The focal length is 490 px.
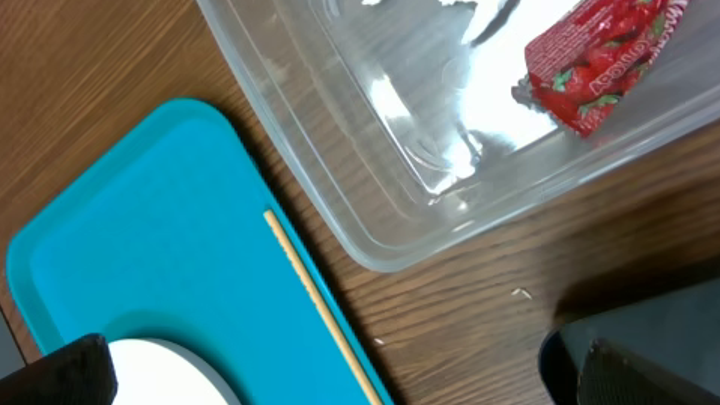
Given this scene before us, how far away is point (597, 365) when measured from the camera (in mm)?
91

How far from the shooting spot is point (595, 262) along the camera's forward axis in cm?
27.1

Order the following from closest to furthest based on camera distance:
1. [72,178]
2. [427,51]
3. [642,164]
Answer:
[642,164] < [427,51] < [72,178]

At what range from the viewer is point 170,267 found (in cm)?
38.3

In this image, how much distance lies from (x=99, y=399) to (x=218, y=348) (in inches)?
12.06

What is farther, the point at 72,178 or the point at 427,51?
the point at 72,178

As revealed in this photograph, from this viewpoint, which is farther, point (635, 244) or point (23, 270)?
point (23, 270)

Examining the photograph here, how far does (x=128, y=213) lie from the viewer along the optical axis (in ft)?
1.282

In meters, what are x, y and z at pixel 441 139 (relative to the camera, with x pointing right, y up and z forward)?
(0.047, 0.037, 0.287)

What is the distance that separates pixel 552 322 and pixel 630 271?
0.051 m

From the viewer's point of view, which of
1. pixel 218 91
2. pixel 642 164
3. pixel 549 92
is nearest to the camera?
pixel 549 92

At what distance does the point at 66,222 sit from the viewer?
0.420m

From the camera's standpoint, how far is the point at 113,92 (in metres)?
0.374

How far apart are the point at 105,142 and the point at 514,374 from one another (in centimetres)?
34.7

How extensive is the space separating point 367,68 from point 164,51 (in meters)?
0.161

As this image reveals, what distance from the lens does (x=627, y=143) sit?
0.246m

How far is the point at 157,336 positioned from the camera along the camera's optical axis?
0.403 m

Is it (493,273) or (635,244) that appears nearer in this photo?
(635,244)

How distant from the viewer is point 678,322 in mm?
257

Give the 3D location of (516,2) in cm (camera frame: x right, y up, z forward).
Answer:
(8.2, 10.6, 25.5)

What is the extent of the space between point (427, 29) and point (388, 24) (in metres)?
0.024

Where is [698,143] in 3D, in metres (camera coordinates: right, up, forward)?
(0.167, 0.029, 0.243)

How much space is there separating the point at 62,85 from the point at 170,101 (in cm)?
13.0
